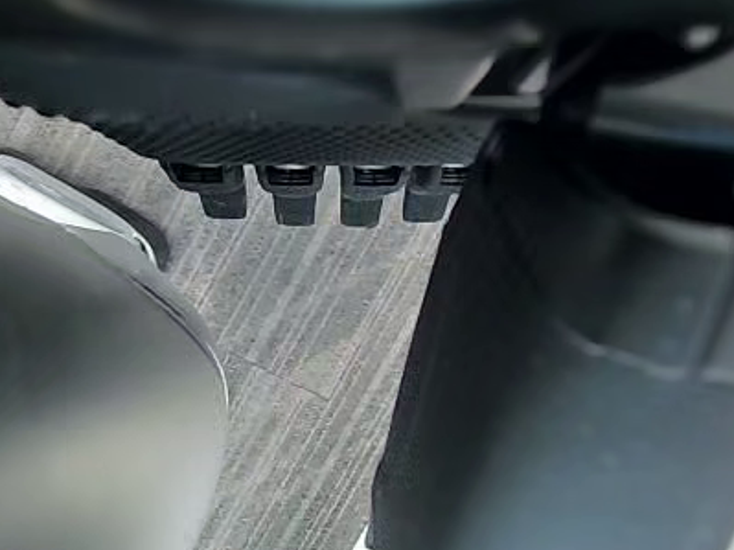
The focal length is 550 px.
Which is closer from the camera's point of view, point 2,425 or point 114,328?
point 2,425

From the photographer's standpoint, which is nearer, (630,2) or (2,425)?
(630,2)

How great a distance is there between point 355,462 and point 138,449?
0.69m

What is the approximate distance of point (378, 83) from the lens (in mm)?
55

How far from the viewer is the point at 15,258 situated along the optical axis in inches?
3.16

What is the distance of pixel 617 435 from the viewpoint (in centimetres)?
4.6

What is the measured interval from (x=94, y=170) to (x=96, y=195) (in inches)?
1.06

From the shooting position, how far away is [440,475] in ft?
0.18

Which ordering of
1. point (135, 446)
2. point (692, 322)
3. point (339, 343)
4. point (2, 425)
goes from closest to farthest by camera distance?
point (692, 322), point (2, 425), point (135, 446), point (339, 343)

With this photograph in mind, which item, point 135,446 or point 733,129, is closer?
point 733,129

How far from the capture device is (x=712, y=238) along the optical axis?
42 millimetres

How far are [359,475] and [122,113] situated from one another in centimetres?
74.5

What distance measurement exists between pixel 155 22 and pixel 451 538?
55mm

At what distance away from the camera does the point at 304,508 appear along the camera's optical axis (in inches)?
28.44

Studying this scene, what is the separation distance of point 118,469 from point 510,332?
73mm

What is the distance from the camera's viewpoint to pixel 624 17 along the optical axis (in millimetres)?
49

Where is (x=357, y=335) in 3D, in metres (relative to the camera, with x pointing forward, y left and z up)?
(0.716, 0.011, -0.078)

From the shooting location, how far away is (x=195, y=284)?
2.053 feet

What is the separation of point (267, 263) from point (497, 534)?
0.62 metres

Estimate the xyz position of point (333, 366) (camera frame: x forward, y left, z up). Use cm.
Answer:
(71.0, 4.2, -11.9)

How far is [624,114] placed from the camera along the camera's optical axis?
5.0cm

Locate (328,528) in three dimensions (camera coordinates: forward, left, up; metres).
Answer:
(0.741, 0.052, -0.351)

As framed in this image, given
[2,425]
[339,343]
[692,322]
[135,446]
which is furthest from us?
[339,343]
